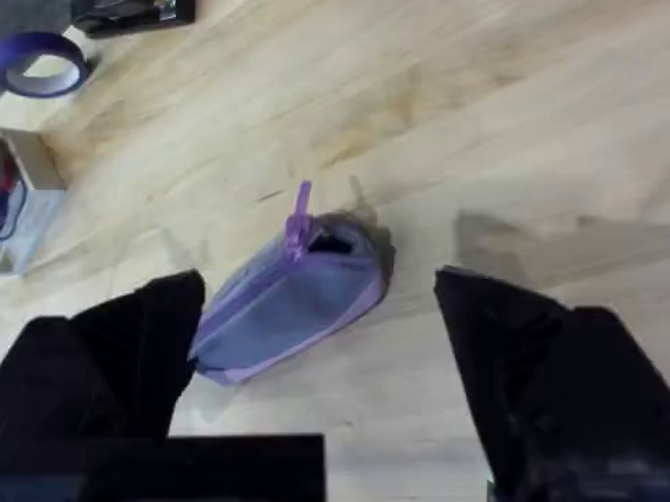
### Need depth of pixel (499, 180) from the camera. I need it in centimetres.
~35.6 cm

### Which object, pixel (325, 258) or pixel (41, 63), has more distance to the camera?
Pixel (41, 63)

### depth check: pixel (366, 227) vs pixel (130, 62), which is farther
Pixel (130, 62)

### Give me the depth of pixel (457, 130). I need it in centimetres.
~37.0 cm

